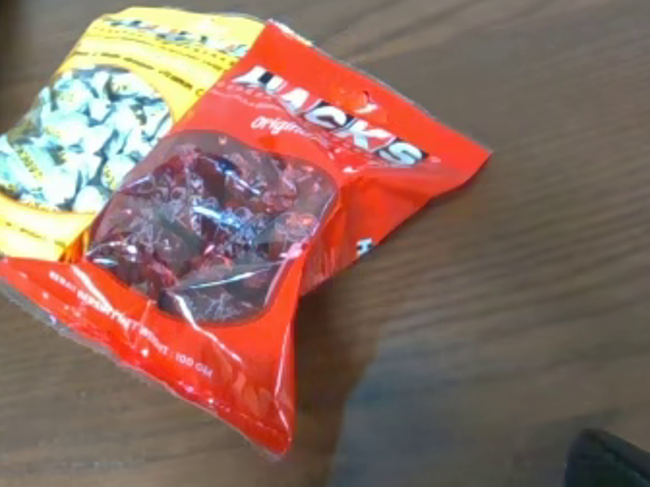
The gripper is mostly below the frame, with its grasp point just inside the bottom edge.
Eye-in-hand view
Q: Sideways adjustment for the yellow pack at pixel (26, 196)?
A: 9.2 cm left
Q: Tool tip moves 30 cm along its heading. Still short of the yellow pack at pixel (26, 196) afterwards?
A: no
